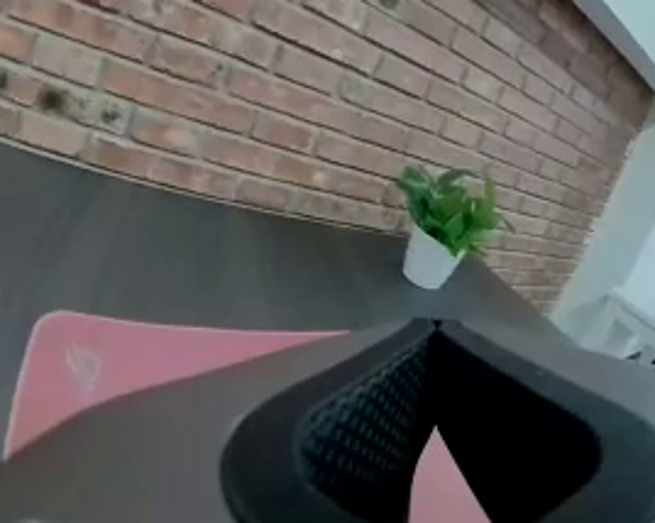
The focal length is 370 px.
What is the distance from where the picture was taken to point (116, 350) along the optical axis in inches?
13.34

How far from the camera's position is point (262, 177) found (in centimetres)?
66.0

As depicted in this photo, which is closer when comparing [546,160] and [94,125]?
[94,125]

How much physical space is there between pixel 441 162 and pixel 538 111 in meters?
0.310

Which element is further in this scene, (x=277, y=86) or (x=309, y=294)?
(x=277, y=86)

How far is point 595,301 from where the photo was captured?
3.599ft

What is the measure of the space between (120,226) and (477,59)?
2.300 ft

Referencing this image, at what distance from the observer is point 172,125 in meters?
0.571

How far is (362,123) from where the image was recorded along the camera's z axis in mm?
651

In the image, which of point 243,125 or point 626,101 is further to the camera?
point 626,101

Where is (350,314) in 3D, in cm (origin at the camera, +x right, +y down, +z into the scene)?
(3.0, 7.2, 52.0)

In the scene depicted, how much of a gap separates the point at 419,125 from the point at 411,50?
0.156 m

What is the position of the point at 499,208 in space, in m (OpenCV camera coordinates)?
(0.441, -0.121, 0.880)

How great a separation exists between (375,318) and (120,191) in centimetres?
42.0

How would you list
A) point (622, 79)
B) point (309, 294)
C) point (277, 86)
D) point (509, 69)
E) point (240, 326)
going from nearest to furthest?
1. point (240, 326)
2. point (309, 294)
3. point (277, 86)
4. point (509, 69)
5. point (622, 79)

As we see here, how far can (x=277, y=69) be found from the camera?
1.836 feet

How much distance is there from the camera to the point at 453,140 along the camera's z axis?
727 mm

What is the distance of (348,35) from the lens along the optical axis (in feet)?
1.805

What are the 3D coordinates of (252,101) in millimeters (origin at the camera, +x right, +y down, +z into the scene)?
(-133, -254, 580)

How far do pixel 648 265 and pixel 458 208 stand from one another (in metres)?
0.974

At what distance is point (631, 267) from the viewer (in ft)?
3.211

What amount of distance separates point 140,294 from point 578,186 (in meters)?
1.128

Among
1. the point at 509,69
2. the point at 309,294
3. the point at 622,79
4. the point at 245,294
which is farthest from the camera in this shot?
the point at 622,79
